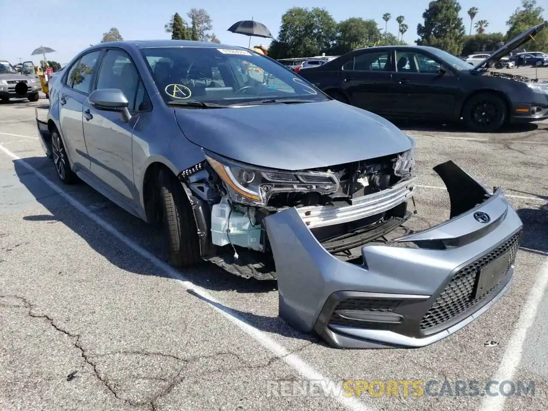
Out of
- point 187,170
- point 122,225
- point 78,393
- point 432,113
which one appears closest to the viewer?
point 78,393

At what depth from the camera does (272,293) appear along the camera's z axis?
3.07 m

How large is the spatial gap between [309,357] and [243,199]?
0.94 metres

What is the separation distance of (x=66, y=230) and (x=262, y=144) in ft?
8.31

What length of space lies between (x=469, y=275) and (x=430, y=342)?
403 millimetres

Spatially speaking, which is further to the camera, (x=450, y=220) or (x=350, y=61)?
(x=350, y=61)

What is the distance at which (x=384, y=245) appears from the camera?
227 centimetres

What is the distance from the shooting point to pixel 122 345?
99.5 inches

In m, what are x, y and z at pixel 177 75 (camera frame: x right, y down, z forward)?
(-0.78, -1.05, 3.64)

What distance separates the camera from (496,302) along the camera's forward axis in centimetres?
277

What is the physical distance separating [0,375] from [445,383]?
2232 millimetres

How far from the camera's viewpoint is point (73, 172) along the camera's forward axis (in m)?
5.48

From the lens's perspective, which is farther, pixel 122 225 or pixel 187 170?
pixel 122 225

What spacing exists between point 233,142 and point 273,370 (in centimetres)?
133

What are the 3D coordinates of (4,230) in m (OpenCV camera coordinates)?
(-2.59, 0.24, 4.35)

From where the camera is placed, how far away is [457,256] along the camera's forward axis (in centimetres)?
226

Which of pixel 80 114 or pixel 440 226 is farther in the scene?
pixel 80 114

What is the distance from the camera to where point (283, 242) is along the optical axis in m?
2.36

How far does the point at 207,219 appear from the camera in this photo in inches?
112

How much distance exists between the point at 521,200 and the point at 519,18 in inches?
3188

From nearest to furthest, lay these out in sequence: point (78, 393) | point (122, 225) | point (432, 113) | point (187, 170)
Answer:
point (78, 393) < point (187, 170) < point (122, 225) < point (432, 113)

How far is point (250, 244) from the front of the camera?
9.03 ft

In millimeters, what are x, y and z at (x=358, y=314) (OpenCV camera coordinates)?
(427, 551, 2282)
